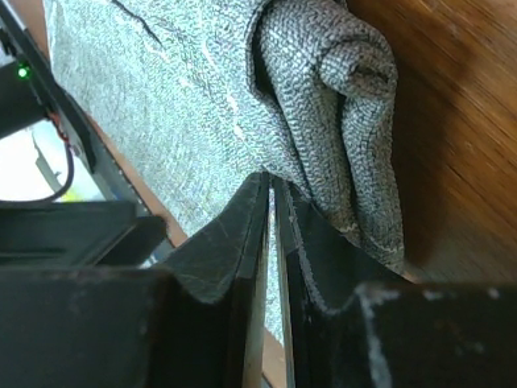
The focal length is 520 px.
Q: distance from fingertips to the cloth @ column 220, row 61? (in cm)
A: 5
